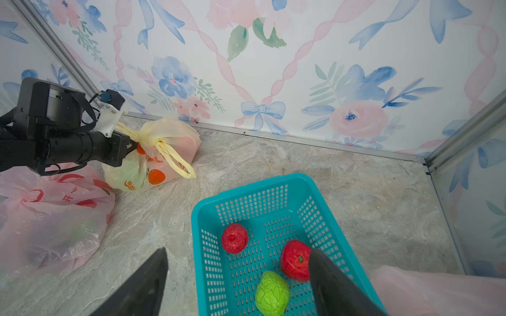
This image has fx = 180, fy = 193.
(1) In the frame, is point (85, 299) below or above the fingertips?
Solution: below
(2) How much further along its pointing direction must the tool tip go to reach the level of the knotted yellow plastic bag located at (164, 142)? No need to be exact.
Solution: around 37 cm
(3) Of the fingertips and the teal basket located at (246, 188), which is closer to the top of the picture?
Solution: the teal basket located at (246, 188)
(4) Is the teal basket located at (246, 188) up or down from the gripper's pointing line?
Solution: down
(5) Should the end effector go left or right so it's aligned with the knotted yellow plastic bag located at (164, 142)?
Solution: left
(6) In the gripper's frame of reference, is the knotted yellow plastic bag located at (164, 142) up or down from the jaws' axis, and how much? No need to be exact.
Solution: down 9 cm
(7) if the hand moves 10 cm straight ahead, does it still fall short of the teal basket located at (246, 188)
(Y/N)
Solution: Y
